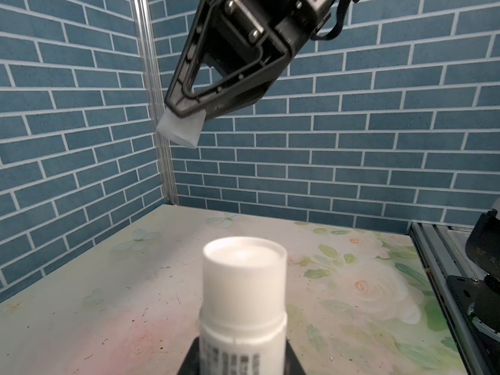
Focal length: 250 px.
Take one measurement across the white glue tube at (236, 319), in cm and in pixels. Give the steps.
Real span ~ 2.4 cm
Edge pixels: (198, 319), (287, 319)
Span in the image = 287 - 198 = 89 px
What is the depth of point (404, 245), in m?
0.533
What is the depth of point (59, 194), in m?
0.541
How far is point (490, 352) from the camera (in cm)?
30.2
